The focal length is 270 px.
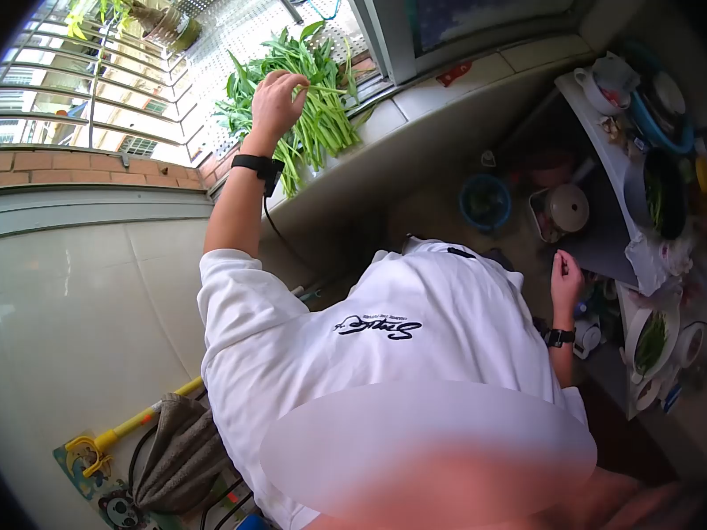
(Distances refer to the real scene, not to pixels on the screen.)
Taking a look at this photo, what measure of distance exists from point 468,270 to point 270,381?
0.300 m

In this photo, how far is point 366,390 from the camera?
209 mm

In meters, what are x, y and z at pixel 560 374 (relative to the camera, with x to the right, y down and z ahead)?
(0.377, 0.199, 0.357)

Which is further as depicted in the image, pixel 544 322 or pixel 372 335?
pixel 544 322

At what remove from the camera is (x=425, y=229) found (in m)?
1.339

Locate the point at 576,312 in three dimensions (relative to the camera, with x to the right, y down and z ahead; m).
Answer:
(0.948, 0.198, 0.847)

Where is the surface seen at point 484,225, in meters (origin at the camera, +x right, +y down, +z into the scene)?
(0.556, -0.168, 1.048)

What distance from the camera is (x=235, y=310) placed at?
0.873 feet

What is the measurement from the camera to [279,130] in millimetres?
379

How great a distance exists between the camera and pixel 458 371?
22.2 centimetres

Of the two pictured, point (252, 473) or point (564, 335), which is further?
point (564, 335)

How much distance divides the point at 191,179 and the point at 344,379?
2.089 ft

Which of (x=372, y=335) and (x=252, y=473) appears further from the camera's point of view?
(x=372, y=335)

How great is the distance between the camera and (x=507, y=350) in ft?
0.828

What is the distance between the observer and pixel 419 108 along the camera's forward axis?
18.91 inches

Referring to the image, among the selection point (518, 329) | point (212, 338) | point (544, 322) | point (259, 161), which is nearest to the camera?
point (212, 338)

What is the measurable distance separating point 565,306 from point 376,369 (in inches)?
16.52

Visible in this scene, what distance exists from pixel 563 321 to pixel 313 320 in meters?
0.458

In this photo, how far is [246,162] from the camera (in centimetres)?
36.4

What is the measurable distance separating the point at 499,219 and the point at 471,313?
2.921 feet

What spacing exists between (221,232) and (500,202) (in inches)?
42.61

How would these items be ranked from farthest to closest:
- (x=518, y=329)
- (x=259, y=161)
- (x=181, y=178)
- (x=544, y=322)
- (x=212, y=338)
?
(x=181, y=178), (x=544, y=322), (x=259, y=161), (x=518, y=329), (x=212, y=338)

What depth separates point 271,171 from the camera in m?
0.412
